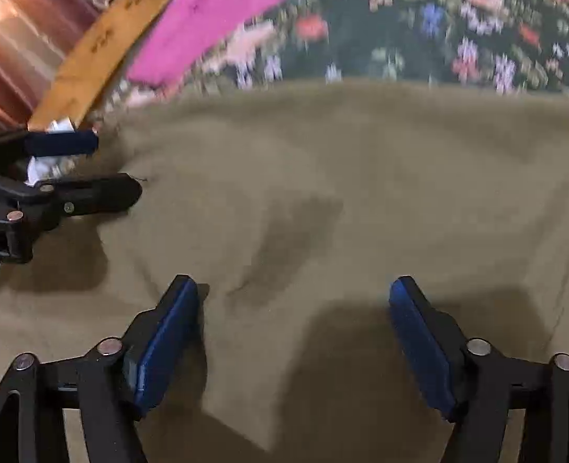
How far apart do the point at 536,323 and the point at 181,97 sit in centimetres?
20.4

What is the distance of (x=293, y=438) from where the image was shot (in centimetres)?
9.9

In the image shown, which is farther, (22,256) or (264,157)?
(264,157)

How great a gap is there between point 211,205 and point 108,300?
0.07 meters

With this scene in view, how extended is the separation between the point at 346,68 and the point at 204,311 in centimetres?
13.9

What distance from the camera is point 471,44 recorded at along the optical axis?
0.14m

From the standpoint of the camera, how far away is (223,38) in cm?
22.1

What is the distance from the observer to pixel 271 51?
176 mm

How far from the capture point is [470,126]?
0.12 m

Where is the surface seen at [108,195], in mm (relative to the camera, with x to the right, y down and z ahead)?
(-84, -15, 136)

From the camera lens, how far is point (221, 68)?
191 millimetres

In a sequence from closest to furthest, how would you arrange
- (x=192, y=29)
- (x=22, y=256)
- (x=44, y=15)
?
(x=22, y=256)
(x=192, y=29)
(x=44, y=15)

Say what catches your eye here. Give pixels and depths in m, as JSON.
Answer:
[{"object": "flat olive cloth", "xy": [406, 180], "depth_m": 0.123}]

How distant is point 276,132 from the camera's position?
0.14 metres

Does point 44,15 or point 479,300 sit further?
point 44,15

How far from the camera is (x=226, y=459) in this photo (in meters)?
0.10

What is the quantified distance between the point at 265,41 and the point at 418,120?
112mm

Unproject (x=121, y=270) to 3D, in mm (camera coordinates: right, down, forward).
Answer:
(-75, 19, 136)
